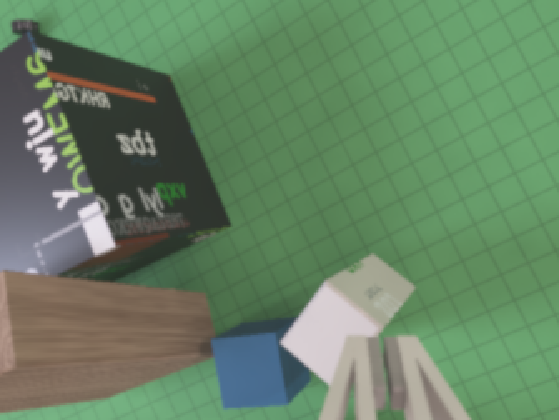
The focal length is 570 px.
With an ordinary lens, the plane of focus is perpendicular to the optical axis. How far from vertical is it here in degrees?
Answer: 68
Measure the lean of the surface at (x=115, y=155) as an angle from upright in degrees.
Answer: 0
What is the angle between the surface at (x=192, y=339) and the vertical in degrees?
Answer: 0
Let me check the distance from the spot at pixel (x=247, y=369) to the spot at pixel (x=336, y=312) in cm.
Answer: 6
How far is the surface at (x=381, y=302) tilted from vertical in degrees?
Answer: 0
